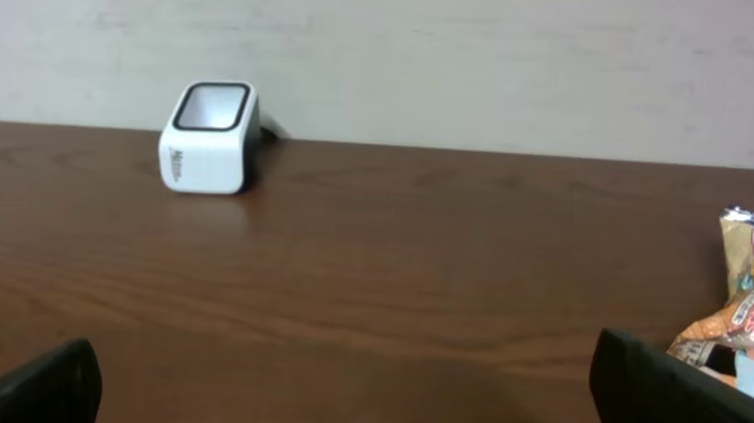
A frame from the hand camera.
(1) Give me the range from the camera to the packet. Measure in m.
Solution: approx. 0.273 metres
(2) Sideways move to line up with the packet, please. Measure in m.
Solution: right by 0.235 metres
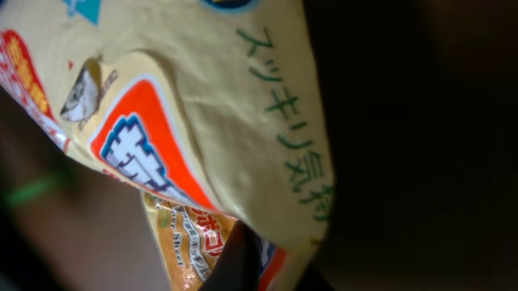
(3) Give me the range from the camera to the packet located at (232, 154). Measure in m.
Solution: approx. 0.067 metres
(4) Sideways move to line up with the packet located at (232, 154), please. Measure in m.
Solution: left by 0.006 metres
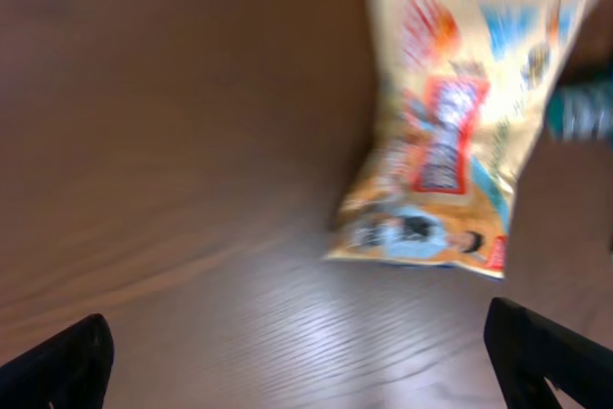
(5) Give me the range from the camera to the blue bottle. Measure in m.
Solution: approx. 0.250 metres
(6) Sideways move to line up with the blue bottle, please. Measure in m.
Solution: right by 0.215 metres
